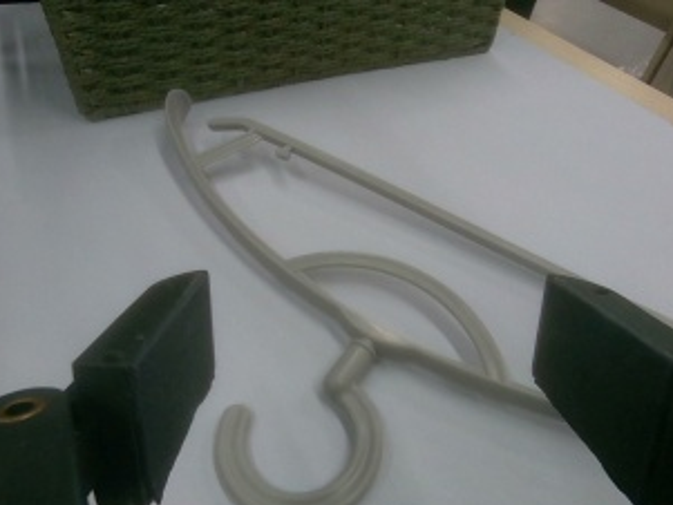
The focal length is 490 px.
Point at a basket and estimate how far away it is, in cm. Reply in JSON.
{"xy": [213, 48], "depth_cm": 35.0}
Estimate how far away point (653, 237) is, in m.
0.29
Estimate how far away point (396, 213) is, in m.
0.30
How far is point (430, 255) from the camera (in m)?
0.27
